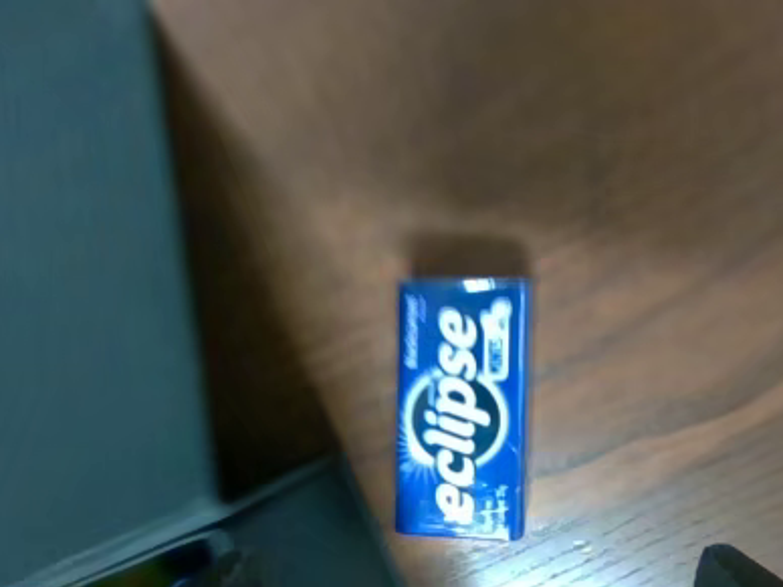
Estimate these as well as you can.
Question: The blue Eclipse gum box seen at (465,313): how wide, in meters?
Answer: It's about 0.038 m across.

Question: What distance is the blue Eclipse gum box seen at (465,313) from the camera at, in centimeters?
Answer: Roughly 19.1 cm.

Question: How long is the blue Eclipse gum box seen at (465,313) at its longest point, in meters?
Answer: 0.076 m.

